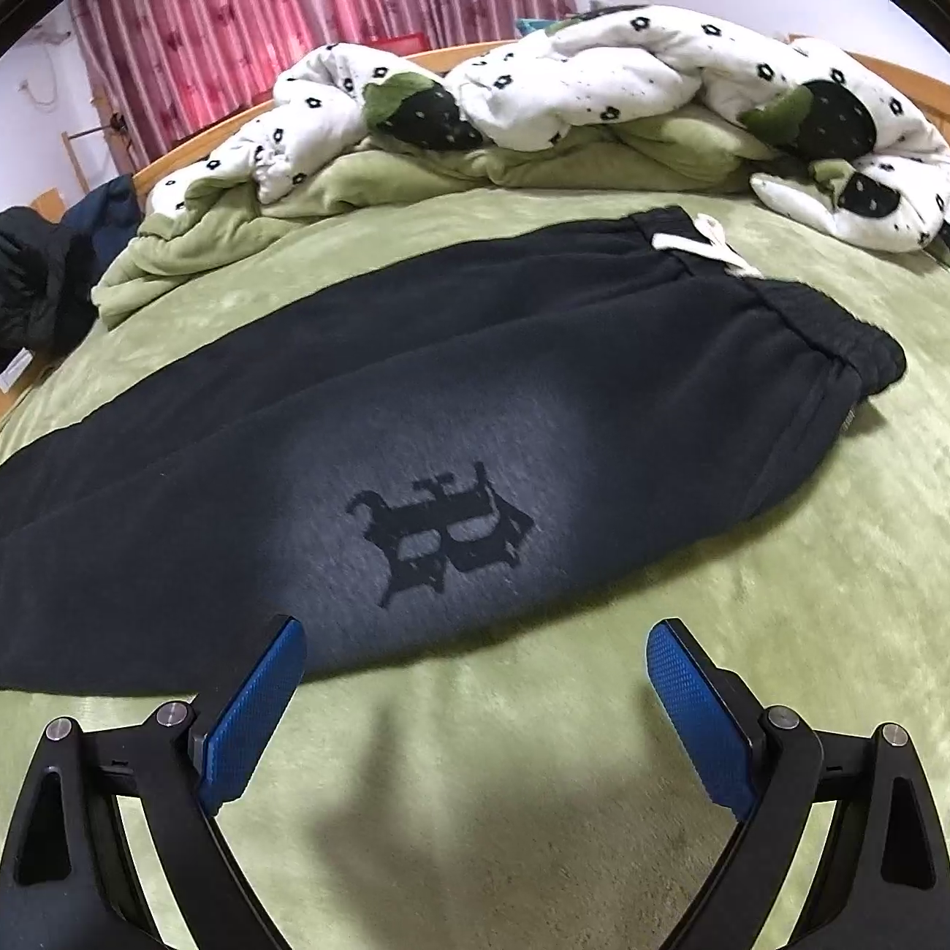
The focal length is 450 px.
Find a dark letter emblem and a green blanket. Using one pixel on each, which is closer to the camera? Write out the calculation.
Dark letter emblem: pixel (432, 516), depth ≈ 18.3 cm
Green blanket: pixel (501, 793), depth ≈ 13.3 cm
Comparison: 13.3 < 18.3
Closer to the camera: green blanket
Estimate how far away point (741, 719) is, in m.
0.07
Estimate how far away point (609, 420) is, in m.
0.19
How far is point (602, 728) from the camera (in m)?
0.14
